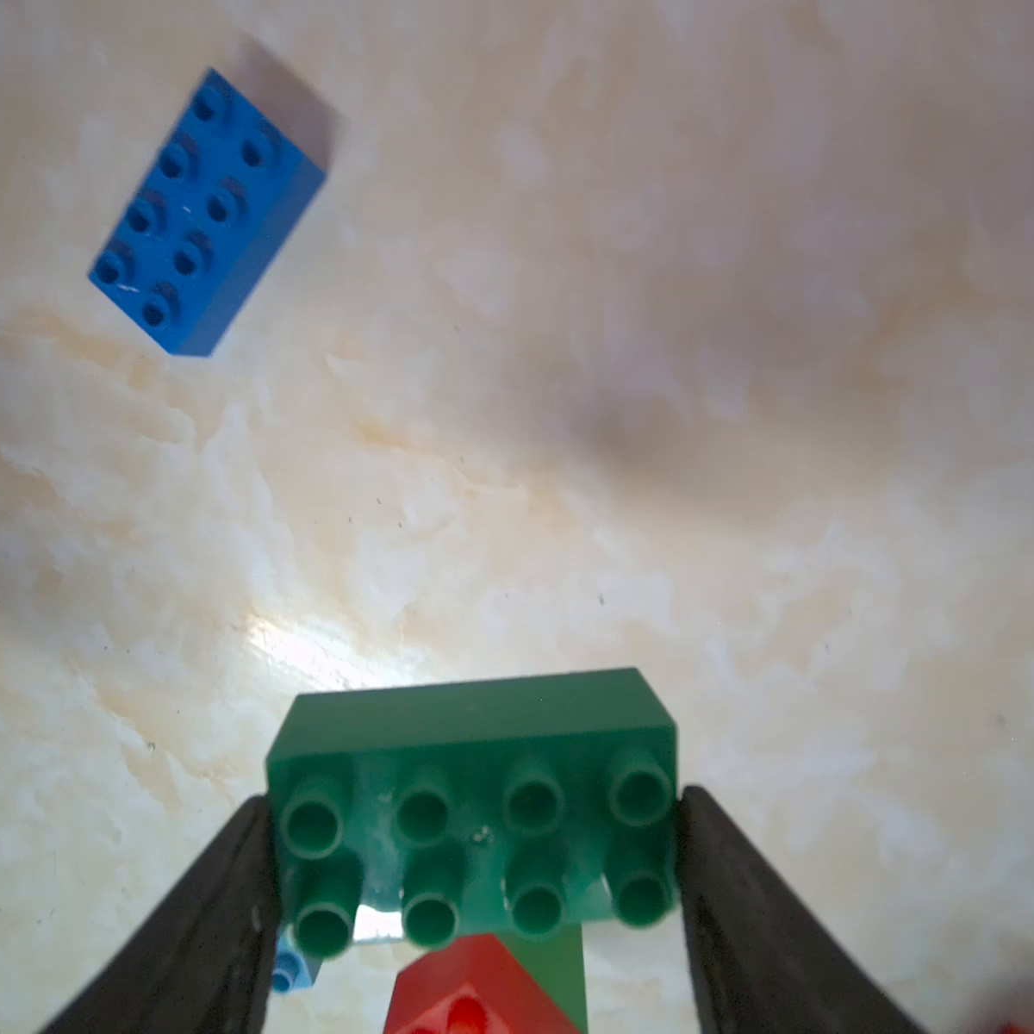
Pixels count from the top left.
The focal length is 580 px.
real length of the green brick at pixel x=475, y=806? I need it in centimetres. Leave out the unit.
5.6
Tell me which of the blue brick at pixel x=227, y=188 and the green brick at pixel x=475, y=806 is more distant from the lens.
blue brick
